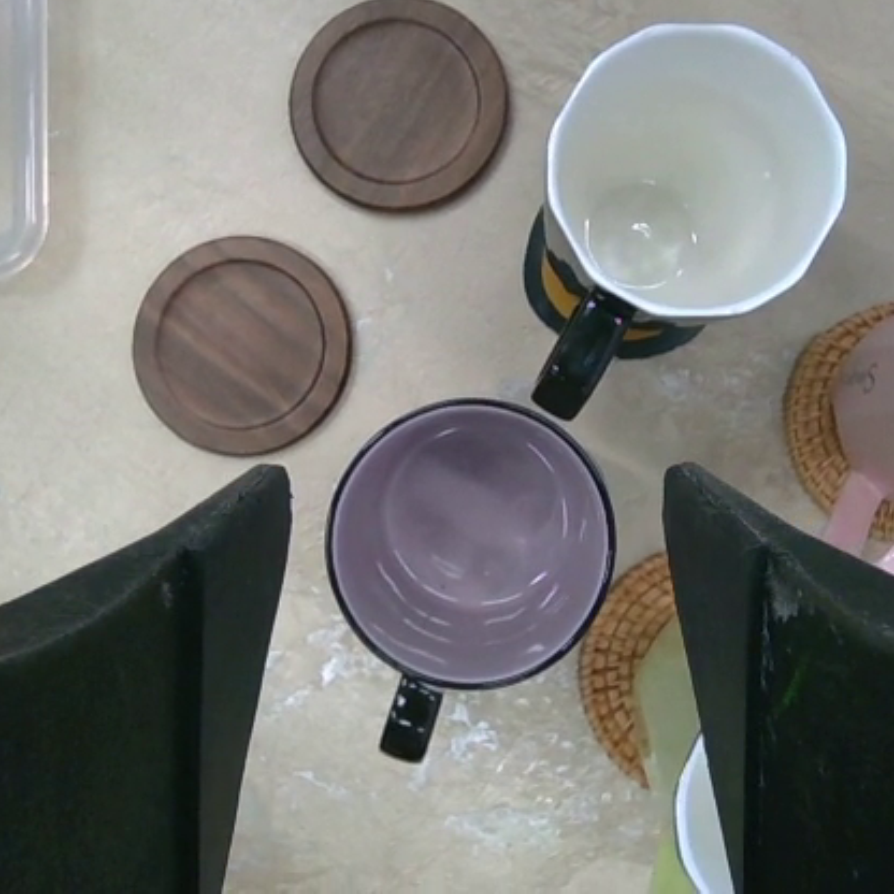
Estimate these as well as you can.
In a mirrored copy of the camera image, which side of the black mug at (x=695, y=168) would the mauve mug at (x=469, y=540) appear on: left or right? -> right
From the camera's view, which side of the mauve mug at (x=469, y=540) faces away from the black mug at (x=695, y=168), right or left, so a sideways reach there won't hit the black mug at (x=695, y=168)? -> left
